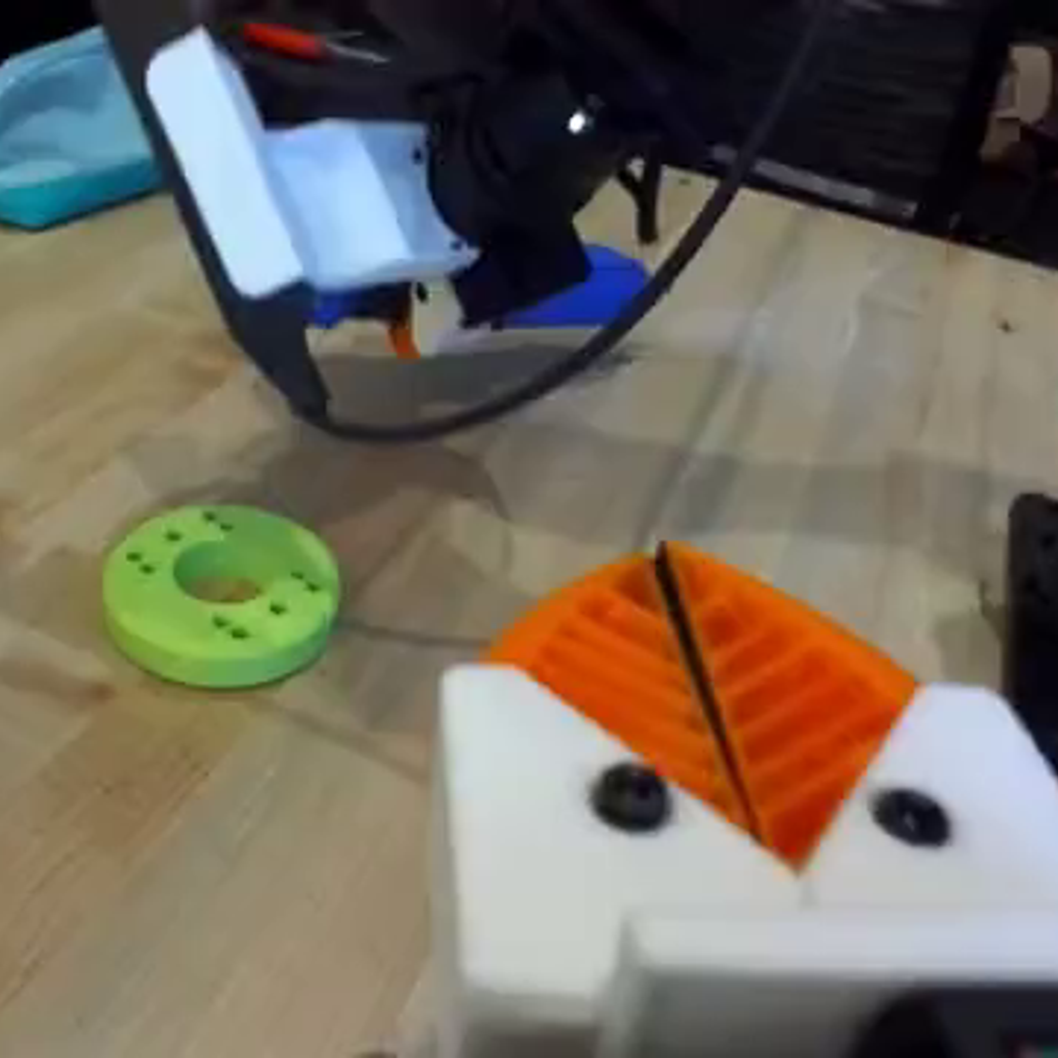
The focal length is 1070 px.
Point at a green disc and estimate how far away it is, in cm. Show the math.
Position in the image: (224, 586)
Edge pixels: (104, 596), (339, 596)
Apparent size = 339 - 104 = 235 px
Real size ≈ 8.5 cm
Distance = focal length * real size / apparent size = 1070 * 8.5 / 235 = 38.7 cm
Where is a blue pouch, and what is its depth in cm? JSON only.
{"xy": [54, 160], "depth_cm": 66.8}
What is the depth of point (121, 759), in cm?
35.3
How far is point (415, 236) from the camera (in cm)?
39.2
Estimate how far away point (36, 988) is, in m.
0.288
